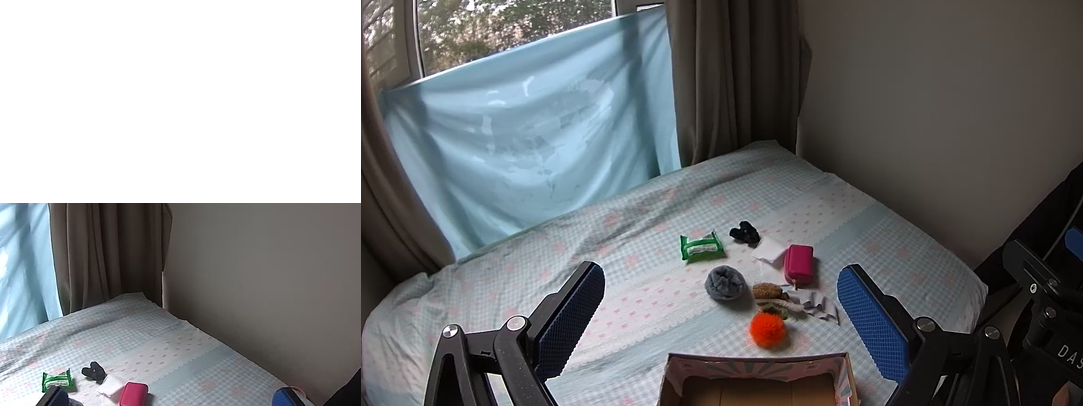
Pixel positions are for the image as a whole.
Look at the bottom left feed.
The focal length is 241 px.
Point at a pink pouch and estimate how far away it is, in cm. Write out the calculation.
Position in the image: (134, 398)
Opposite edges: (120, 396), (144, 402)
Span in pixels = √((144 − 120)² + (402 − 396)²) = 25 px
Real span ≈ 6.9 cm
Depth = focal length × real span / span in pixels = 241 × 6.9 / 25 = 66.5 cm
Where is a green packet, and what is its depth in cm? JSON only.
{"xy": [57, 381], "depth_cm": 67.4}
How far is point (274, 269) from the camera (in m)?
0.76
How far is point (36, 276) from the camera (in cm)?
105.9
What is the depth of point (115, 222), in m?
1.04
